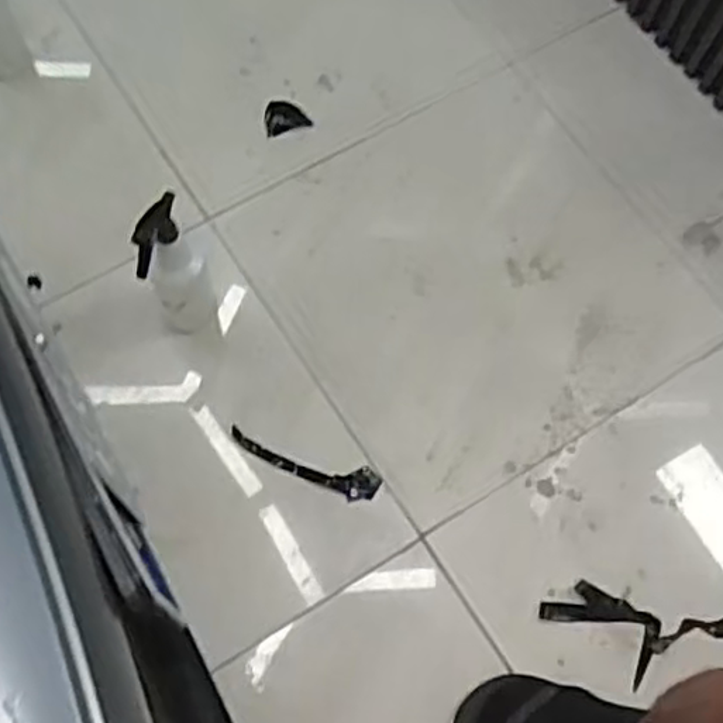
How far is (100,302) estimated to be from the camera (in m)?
1.341

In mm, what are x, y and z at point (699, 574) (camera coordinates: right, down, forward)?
(460, 290, 1265)

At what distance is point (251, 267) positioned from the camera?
4.564 ft

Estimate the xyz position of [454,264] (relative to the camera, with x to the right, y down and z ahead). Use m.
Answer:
(0.144, -0.152, 1.430)

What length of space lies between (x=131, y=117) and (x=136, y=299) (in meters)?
0.383

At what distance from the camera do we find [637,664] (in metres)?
1.211

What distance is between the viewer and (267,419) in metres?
1.318

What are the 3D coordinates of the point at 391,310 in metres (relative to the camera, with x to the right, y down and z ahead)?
(0.044, -0.077, 1.385)

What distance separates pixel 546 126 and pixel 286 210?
1.627 ft

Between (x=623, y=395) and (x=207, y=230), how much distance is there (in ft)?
2.210

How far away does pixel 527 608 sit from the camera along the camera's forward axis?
1.232 m

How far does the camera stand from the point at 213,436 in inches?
51.24

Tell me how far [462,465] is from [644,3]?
869 millimetres

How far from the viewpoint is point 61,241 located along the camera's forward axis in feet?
5.147

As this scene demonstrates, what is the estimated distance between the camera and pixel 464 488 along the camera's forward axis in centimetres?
129.9

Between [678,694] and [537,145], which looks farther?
[537,145]

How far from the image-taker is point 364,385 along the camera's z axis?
1.349 metres

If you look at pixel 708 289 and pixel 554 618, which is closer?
pixel 554 618

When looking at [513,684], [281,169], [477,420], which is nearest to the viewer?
[513,684]

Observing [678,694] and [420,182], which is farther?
[420,182]

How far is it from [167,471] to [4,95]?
2.461ft

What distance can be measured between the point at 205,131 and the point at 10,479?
4.083 ft

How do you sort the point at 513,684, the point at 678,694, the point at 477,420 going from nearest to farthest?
1. the point at 678,694
2. the point at 513,684
3. the point at 477,420
